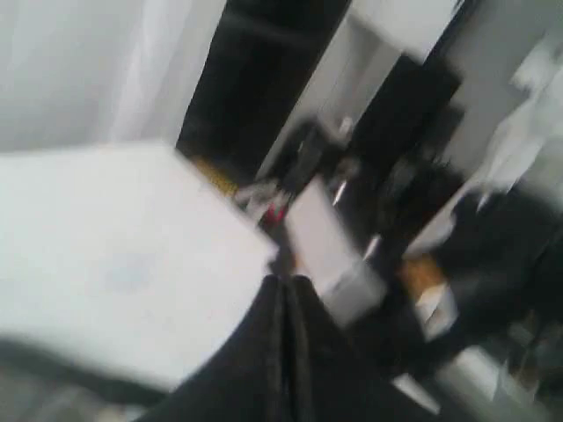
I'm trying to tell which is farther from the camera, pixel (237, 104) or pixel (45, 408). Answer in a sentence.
Pixel (237, 104) sits farther back.

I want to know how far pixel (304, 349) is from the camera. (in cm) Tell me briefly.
Somewhere near 8.0 centimeters.

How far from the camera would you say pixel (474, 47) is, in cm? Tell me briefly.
Approximately 297.1 centimeters.

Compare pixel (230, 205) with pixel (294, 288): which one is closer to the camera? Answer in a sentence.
Pixel (294, 288) is closer to the camera.

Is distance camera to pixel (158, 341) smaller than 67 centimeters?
Yes

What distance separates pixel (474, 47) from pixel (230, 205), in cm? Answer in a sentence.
I'd say 272.7 centimeters.

